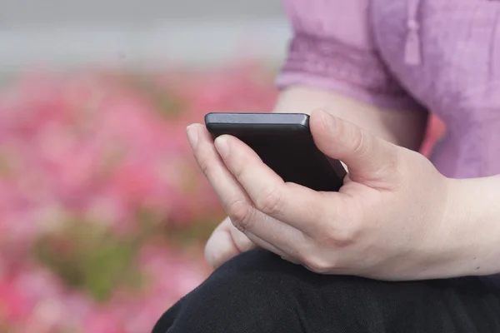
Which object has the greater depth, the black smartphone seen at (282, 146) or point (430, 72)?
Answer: point (430, 72)
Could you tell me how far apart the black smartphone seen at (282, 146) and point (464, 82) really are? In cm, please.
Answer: 25.9
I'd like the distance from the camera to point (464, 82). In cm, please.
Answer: 90.7
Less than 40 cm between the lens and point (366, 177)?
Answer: No
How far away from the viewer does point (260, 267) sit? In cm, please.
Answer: 76.3
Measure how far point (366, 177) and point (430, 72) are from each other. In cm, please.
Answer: 24.2
